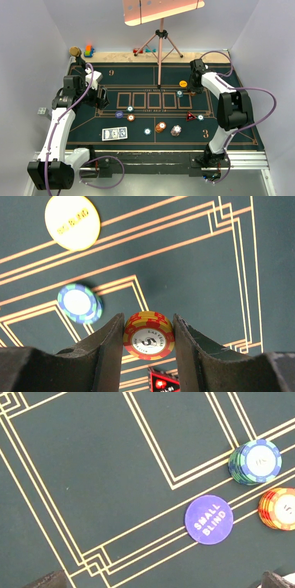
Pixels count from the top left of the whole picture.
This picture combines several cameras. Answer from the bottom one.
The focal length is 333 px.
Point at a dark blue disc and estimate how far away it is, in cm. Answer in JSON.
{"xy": [208, 518], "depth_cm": 31.7}
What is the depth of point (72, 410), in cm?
30.1
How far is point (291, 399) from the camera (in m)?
0.331
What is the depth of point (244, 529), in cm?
32.7
